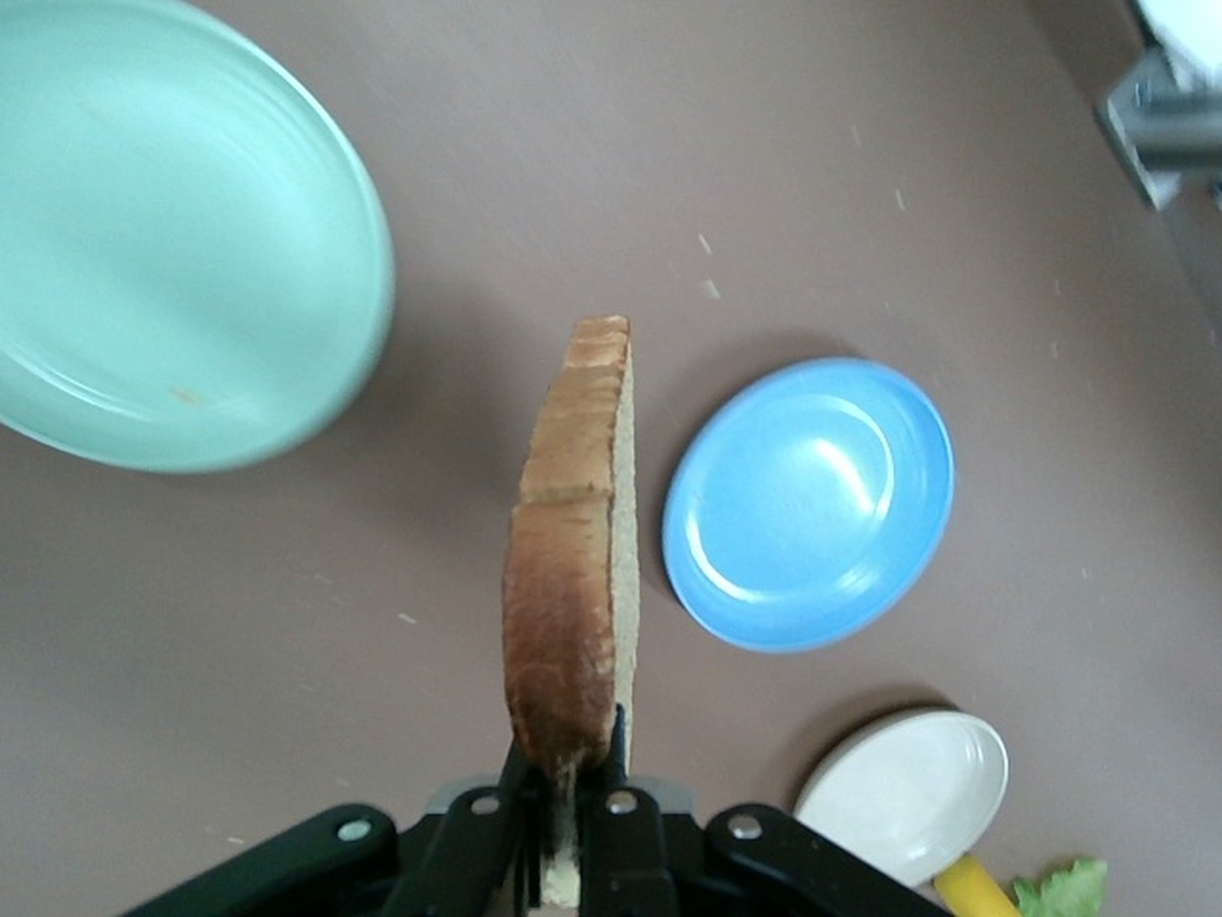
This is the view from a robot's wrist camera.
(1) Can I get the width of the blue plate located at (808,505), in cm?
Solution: about 19.7 centimetres
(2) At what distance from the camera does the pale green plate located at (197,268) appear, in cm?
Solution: about 33.9 centimetres
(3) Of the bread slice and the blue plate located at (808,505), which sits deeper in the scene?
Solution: the blue plate
